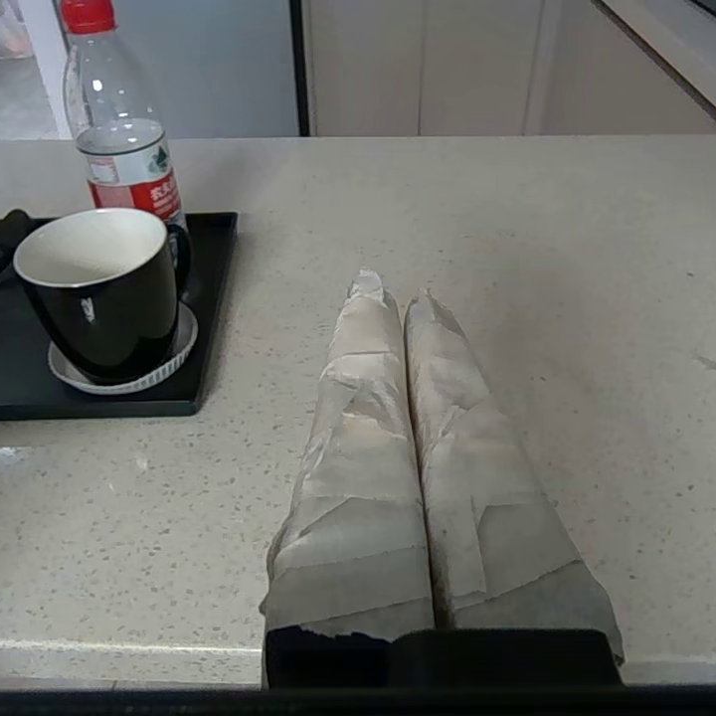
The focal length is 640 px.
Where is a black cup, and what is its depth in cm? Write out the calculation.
Location: (124, 334)
Edges: (44, 323), (172, 262)
Size in pixels = sqrt((172 - 44)**2 + (323 - 262)**2) = 142 px
Real size ~ 8.5 cm
Distance = focal length * real size / size in pixels = 640 * 8.5 / 142 = 38.3 cm
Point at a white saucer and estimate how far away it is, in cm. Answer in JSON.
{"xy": [71, 376], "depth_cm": 42.8}
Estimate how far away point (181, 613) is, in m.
0.320
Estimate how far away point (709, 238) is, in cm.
55.9
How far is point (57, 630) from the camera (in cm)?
31.3
